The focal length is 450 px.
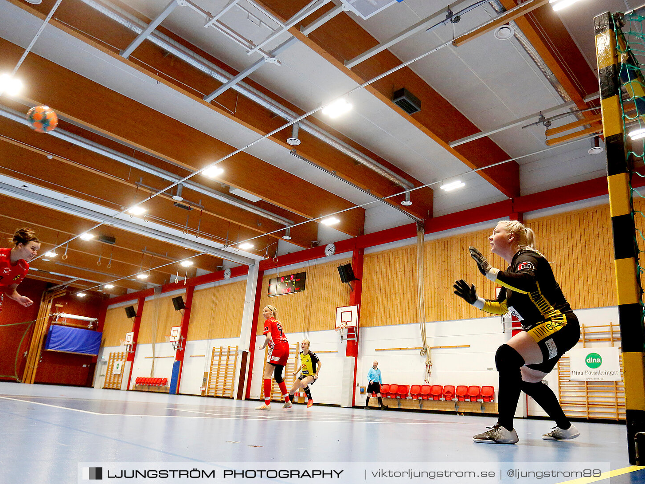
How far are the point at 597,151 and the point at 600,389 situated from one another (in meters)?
5.73

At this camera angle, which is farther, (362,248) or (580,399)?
(362,248)

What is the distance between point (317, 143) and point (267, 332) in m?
5.87

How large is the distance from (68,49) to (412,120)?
7.44 meters

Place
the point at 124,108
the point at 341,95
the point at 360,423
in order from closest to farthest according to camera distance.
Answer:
1. the point at 360,423
2. the point at 341,95
3. the point at 124,108

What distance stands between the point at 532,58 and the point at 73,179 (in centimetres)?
1351

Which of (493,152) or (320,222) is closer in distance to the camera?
(493,152)

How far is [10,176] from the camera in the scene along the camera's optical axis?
45.3 ft

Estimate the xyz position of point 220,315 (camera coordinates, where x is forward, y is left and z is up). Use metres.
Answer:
(22.37, 4.98, -3.58)

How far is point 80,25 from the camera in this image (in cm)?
815

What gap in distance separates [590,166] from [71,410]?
41.0 feet

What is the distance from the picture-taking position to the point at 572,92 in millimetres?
9031

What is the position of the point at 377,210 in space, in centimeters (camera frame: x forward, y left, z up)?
(1672, -207, 119)

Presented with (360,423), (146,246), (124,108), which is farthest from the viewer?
(146,246)

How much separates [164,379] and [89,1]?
20226mm

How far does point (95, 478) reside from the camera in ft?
4.38

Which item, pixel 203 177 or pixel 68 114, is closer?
pixel 68 114

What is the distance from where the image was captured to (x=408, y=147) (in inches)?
497

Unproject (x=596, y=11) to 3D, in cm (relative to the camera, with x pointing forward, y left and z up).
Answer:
(794, -494, 416)

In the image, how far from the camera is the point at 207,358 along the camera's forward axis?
72.6ft

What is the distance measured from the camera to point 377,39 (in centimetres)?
904

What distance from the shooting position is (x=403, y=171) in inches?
553

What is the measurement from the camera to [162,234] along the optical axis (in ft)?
61.2
